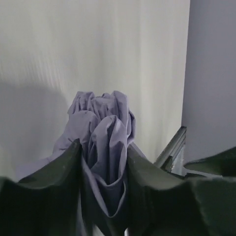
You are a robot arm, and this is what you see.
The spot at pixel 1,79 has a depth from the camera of 0.15 metres.
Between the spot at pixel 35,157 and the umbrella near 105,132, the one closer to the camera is the umbrella near 105,132.
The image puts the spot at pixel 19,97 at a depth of 0.17 metres.
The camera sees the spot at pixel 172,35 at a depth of 0.51 metres.
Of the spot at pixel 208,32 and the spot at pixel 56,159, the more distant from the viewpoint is the spot at pixel 208,32.
